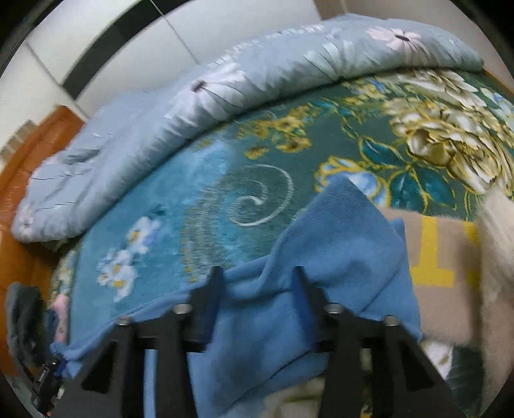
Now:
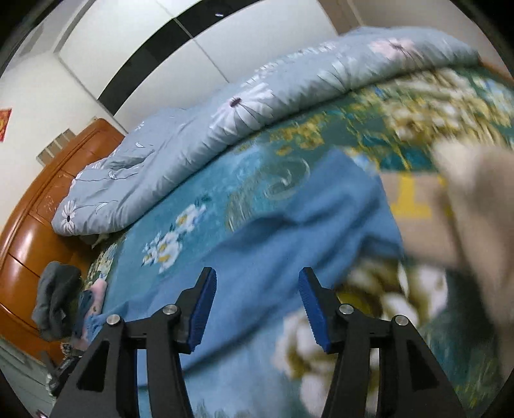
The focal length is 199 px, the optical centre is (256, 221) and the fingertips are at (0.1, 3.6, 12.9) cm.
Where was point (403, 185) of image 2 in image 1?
[425, 232]
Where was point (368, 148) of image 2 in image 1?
[374, 163]
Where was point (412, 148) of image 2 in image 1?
[428, 167]
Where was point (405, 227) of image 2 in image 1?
[425, 302]
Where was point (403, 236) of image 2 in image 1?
[422, 318]
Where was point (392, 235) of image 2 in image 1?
[410, 316]
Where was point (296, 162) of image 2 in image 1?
[272, 170]
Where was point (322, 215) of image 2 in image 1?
[320, 283]
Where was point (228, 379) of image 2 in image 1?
out of view
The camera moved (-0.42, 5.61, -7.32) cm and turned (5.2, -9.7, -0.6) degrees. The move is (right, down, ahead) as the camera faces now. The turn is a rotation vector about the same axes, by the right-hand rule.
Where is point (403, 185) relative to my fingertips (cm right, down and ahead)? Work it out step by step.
In image 1: (425, 232)
Lens distortion: too large to triangulate
Depth: about 15.9 cm
Right of the camera: about 15.0 cm
Down from the camera: about -3.7 cm
Offset = (right, down, depth) - fingertips = (15.0, -3.7, 15.9) - (0.1, 3.6, 12.9) = (14.9, -7.3, 3.0) cm
Between the fingers? no
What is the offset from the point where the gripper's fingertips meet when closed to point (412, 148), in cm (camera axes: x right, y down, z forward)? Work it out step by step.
In image 1: (428, 167)
Lens distortion: too large to triangulate
Depth: about 18.4 cm
Right of the camera: about 20.3 cm
Down from the camera: about -9.6 cm
Offset = (right, down, depth) - fingertips = (20.3, -9.6, 18.4) - (0.1, 3.6, 12.9) = (20.2, -13.2, 5.5) cm
Between the fingers? no
